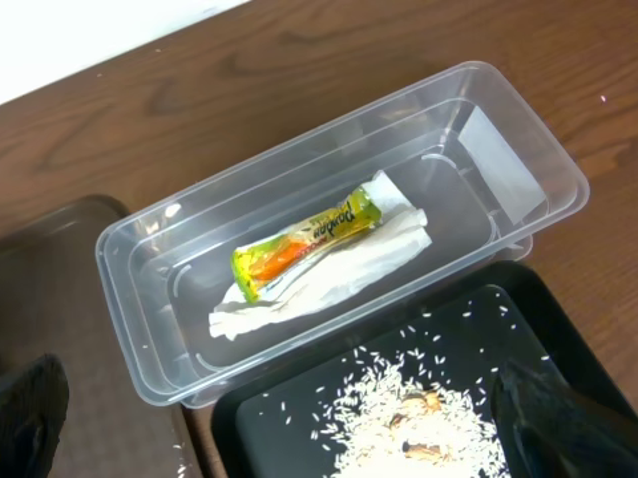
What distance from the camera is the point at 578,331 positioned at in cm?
36.5

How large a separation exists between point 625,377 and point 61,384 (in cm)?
39.8

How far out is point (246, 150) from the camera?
16.93 inches

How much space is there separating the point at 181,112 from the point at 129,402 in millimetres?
294

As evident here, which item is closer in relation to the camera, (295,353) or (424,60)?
(295,353)

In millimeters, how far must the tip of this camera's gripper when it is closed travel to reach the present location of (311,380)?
271

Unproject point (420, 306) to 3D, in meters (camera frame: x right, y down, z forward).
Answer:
(0.083, 0.056, 0.369)

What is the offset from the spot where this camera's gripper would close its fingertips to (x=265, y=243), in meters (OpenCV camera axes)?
(-0.035, -0.031, 0.261)

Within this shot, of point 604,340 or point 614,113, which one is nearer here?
point 604,340

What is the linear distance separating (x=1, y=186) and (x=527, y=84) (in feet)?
1.807

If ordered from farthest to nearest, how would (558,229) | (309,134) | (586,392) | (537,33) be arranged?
1. (537,33)
2. (558,229)
3. (586,392)
4. (309,134)

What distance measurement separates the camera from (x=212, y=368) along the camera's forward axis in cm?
35.7

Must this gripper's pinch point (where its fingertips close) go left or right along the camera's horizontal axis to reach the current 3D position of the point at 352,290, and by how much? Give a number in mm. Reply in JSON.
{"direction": "right", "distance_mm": 37}

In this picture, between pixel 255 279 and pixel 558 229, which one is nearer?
pixel 255 279

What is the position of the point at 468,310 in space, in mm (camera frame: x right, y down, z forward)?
(122, 59, 369)

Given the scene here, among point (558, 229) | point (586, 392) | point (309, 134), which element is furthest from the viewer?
point (558, 229)

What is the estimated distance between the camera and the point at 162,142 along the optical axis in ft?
1.436

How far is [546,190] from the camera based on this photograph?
1.040ft

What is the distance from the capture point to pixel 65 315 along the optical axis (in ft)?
1.238

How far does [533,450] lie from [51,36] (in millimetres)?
529

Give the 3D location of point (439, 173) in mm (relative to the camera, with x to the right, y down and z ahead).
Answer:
(109, -60, 409)

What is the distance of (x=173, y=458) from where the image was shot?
336 millimetres

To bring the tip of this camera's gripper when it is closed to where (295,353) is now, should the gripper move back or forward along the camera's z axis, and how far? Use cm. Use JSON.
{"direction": "forward", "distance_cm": 25.7}

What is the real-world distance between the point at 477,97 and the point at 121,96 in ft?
1.194

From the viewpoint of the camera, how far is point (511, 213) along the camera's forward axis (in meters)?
0.377

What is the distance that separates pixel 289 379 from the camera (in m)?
0.354

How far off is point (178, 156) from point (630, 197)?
418mm
